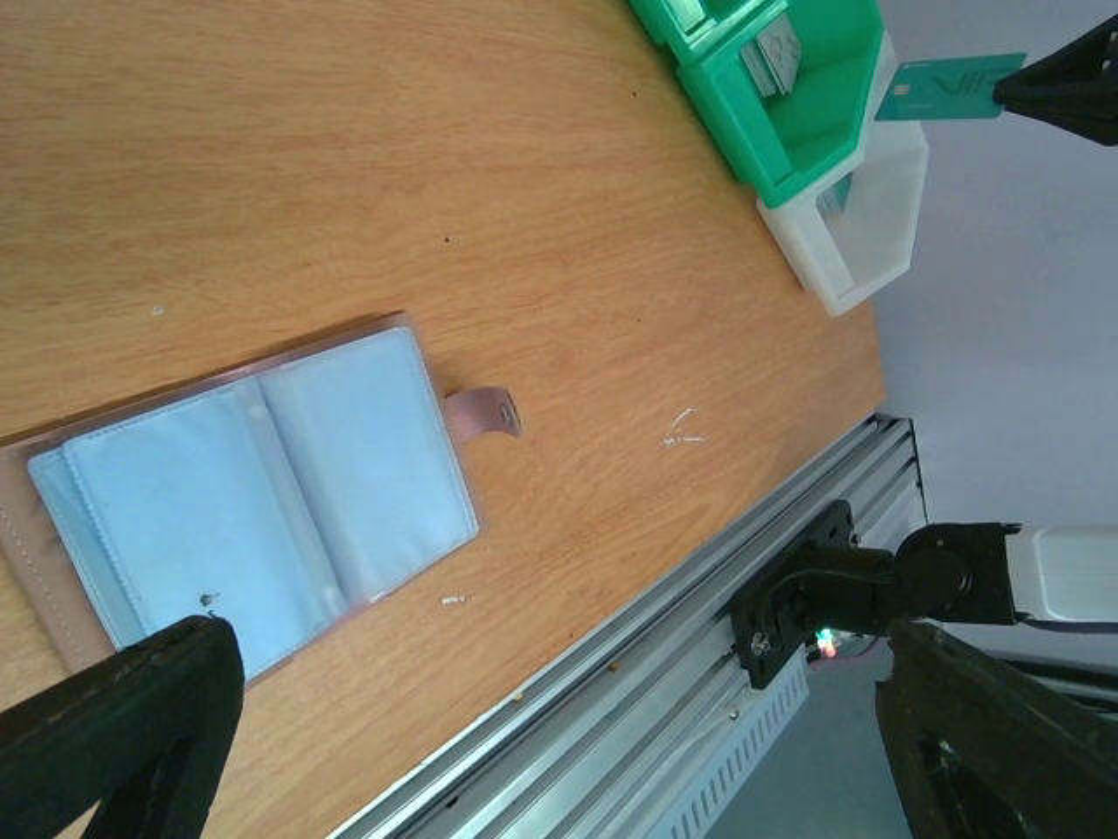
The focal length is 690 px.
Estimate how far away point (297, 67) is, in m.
0.262
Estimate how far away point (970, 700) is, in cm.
7.3
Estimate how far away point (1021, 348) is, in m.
0.650
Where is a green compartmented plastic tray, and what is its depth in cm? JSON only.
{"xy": [778, 140], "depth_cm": 45.2}
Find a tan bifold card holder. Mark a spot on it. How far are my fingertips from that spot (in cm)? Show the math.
Where the fingertips would meet: pixel (558, 656), depth ≈ 9.5 cm
Tan bifold card holder: pixel (266, 497), depth ≈ 23.7 cm
Forward = object depth − fingertip depth = 23.7 − 9.5 = 14.2 cm
Right of the fingertips ≈ -10.0 cm
Down from the fingertips ≈ -0.5 cm
Straight-line distance = √(forward² + right² + down²) = √(14.2² + (-10.0)² + (-0.5)²) = 17.4 cm
